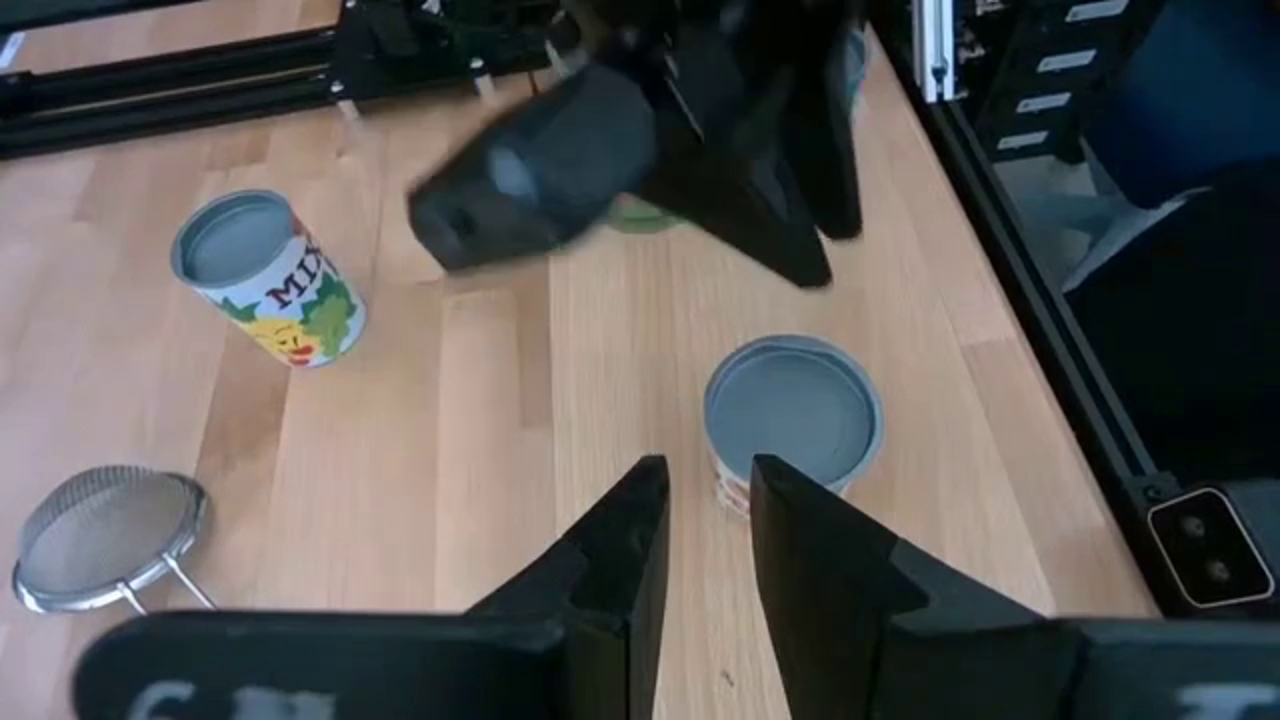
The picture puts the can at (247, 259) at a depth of 33 cm.
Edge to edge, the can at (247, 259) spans 6 cm.
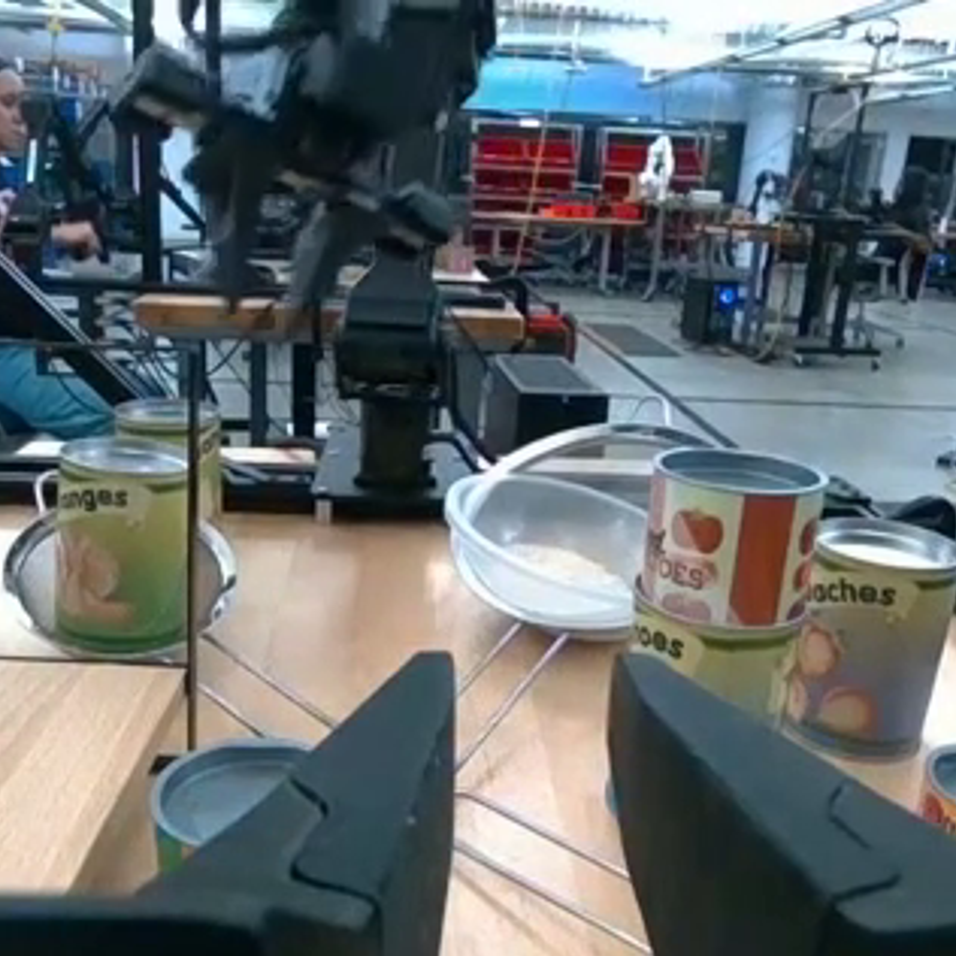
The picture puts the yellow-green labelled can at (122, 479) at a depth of 45 cm.
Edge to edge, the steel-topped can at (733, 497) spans 6 cm.
